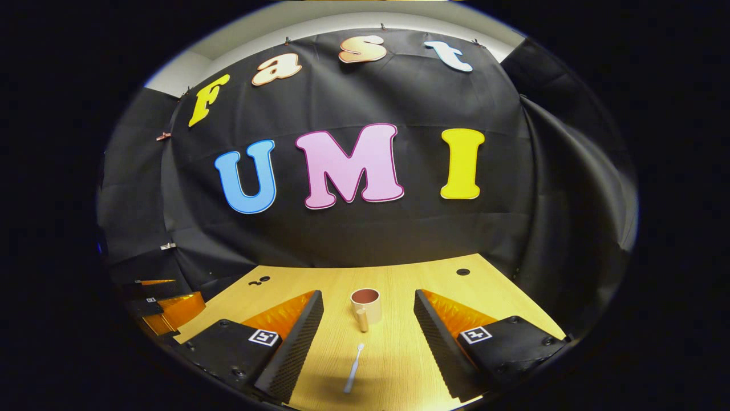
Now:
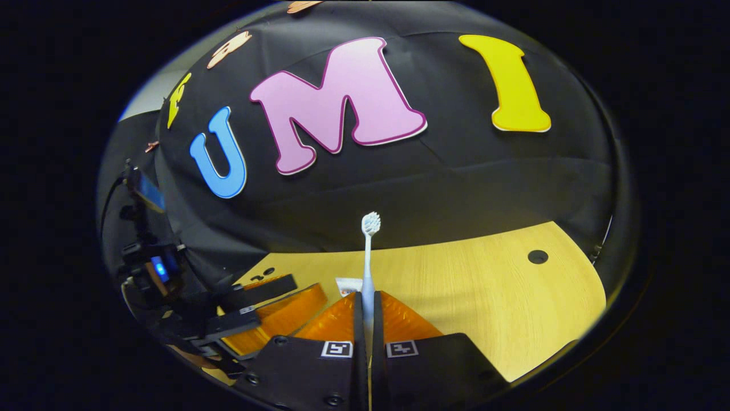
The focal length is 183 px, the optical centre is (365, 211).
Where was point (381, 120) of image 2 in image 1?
[379, 187]
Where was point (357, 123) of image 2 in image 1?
[366, 187]
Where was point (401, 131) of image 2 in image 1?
[389, 196]
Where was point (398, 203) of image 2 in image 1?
[378, 237]
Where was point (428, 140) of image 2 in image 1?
[402, 202]
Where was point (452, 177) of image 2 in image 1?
[412, 224]
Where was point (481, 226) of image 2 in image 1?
[427, 255]
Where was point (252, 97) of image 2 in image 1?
[298, 143]
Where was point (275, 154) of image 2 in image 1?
[307, 193]
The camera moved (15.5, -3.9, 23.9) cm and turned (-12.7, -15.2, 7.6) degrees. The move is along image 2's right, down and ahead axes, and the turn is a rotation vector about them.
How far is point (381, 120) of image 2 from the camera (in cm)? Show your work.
Same point in image 1: (379, 187)
Lens distortion: too large to triangulate
Depth by eye: about 31.0 cm
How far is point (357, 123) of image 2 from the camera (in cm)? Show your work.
Same point in image 1: (366, 187)
Lens distortion: too large to triangulate
Depth by eye: about 32.1 cm
